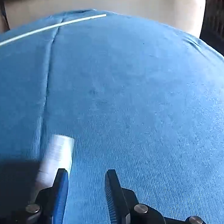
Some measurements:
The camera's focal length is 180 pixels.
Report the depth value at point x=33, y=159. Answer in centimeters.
20.0 centimeters
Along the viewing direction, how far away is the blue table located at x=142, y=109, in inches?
10.5 inches
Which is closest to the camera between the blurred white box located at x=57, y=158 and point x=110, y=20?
the blurred white box located at x=57, y=158
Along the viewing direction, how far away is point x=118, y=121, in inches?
9.8 inches
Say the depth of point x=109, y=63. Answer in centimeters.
36.0 centimeters
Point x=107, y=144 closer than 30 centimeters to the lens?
yes
